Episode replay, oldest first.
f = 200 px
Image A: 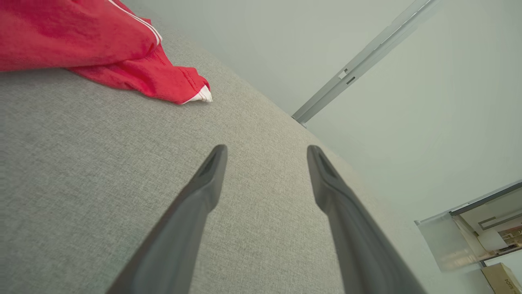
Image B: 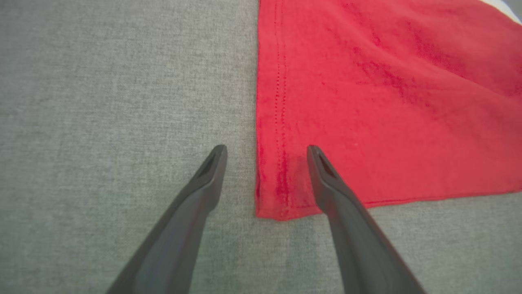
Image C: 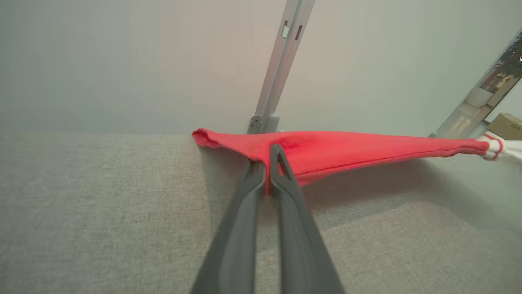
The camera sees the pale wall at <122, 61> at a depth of 41.1 cm.
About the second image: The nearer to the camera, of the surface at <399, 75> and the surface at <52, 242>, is the surface at <52, 242>.
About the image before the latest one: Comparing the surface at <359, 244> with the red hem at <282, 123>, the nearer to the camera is the surface at <359, 244>.
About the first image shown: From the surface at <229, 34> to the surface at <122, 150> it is 60.8 cm.
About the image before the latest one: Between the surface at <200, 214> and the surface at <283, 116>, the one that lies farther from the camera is the surface at <283, 116>.
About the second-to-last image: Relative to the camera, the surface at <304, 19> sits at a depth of 15.0 cm.
